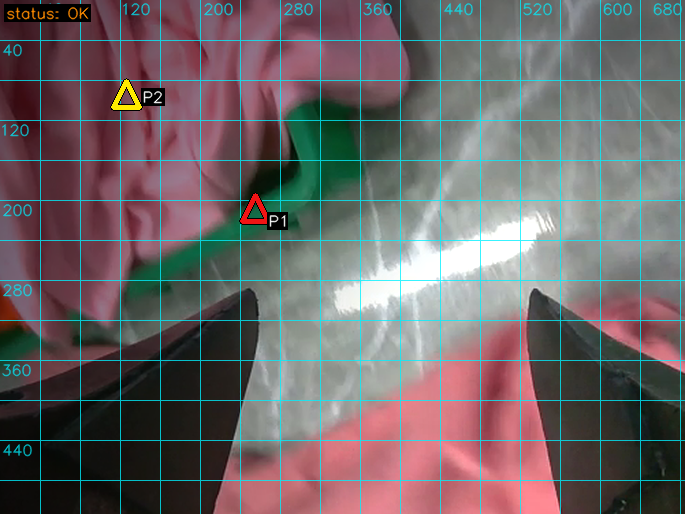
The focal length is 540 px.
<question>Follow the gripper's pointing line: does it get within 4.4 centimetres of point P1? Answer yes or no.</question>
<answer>no</answer>
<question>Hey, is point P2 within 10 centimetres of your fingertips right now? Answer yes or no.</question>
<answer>no</answer>
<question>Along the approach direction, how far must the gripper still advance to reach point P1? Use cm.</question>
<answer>approximately 9.8 centimetres</answer>
